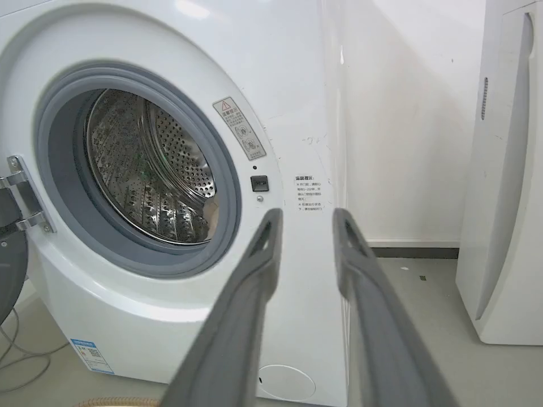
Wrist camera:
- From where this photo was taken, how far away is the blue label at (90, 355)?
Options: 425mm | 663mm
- 663mm
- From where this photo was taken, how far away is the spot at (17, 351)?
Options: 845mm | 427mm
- 845mm
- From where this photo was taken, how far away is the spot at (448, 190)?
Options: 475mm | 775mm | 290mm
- 775mm
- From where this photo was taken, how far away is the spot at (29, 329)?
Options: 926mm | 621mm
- 926mm
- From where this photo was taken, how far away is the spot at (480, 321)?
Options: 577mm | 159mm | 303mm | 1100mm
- 577mm
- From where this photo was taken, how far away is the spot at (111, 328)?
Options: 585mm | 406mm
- 585mm
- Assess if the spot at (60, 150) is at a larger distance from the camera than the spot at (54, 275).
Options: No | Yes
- No
